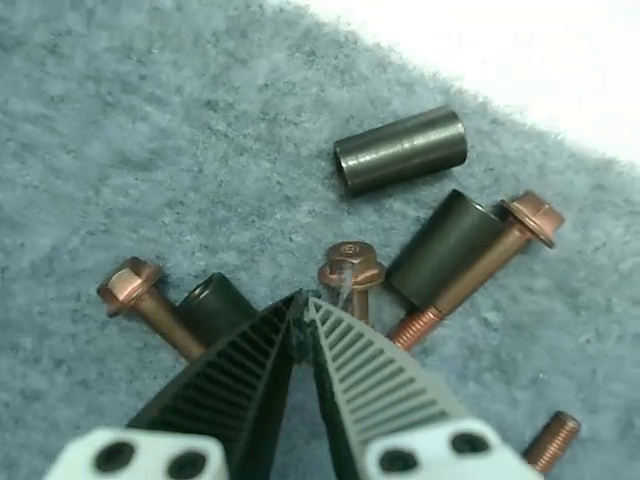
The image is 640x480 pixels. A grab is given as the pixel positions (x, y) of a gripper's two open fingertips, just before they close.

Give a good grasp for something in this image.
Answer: [[83, 243], [267, 341]]

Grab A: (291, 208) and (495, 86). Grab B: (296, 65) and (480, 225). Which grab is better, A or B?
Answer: A

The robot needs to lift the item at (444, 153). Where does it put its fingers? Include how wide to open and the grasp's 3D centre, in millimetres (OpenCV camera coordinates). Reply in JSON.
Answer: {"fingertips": [[278, 197], [509, 102]], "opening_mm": 76, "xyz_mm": [23, -27, 138]}

